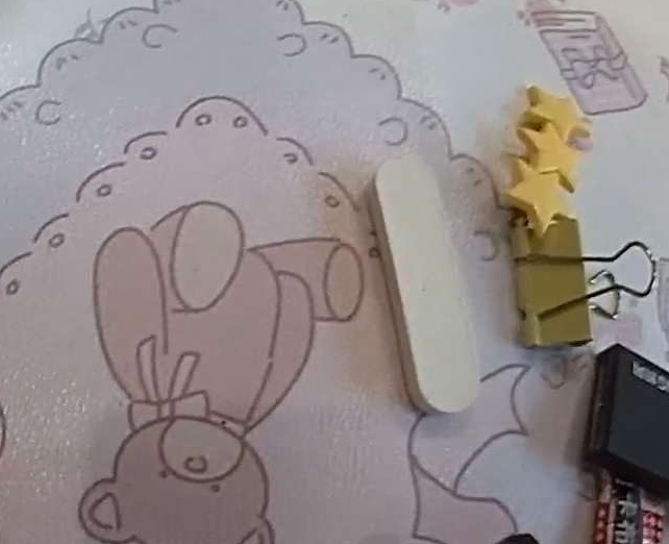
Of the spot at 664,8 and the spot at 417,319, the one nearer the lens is the spot at 417,319.
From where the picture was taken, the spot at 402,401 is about 16 centimetres away.
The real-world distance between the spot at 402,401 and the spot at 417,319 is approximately 2 centimetres.
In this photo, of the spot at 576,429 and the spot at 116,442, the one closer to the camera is the spot at 116,442.
